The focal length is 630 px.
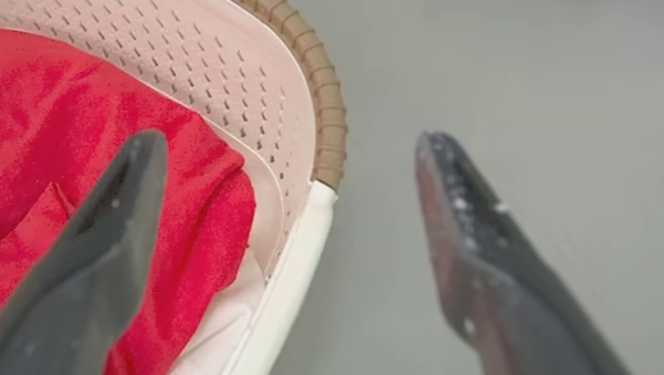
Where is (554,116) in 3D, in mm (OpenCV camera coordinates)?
(140, -46, 412)

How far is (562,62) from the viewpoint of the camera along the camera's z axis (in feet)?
1.381

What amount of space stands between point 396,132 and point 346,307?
0.111m

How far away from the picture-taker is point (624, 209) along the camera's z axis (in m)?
0.400

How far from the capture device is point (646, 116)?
1.361 ft

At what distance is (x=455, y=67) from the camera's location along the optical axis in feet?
1.367

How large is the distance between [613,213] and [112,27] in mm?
312

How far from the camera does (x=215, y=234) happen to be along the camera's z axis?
0.347 m

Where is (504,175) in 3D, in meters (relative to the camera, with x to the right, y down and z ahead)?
(0.105, -0.009, 0.400)

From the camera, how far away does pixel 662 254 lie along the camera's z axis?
394mm

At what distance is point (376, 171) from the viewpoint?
0.397 m

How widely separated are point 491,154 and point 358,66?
0.330 feet

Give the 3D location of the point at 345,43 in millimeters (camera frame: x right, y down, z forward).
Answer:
(9, -97, 417)

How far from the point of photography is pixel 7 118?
344mm

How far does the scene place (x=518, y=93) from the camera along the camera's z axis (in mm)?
415

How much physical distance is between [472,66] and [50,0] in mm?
263
